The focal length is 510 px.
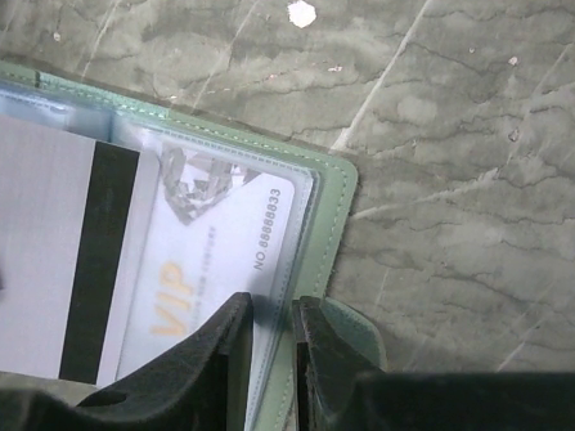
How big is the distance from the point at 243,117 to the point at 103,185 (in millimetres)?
47

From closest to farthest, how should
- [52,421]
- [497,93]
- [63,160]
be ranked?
[52,421]
[497,93]
[63,160]

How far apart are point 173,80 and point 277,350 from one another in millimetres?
88

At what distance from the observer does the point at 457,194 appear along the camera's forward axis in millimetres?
137

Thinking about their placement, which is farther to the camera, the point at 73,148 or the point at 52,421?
the point at 73,148

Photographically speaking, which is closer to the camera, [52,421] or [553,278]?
[52,421]

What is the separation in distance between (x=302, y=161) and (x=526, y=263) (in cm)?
6.8

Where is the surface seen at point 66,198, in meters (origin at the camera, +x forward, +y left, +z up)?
(0.152, 0.066, 0.005)

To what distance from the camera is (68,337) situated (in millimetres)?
167

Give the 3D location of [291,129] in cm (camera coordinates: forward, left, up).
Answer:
(14.4, -0.1, 2.4)

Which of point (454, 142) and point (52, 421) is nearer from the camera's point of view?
point (52, 421)

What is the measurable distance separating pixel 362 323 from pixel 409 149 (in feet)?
0.17

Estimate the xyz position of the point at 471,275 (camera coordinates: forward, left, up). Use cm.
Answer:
(14.1, -5.2, -1.7)

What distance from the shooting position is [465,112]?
13.2 centimetres

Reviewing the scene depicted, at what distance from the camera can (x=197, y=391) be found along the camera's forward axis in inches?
3.07

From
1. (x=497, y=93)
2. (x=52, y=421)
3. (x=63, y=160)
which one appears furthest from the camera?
(x=63, y=160)

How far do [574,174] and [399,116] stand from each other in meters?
0.05

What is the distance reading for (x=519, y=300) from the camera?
0.14 metres

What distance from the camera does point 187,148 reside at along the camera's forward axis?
0.489ft

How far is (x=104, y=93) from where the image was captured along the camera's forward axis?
155 millimetres

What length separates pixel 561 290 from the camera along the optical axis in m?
0.14

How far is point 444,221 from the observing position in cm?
13.9
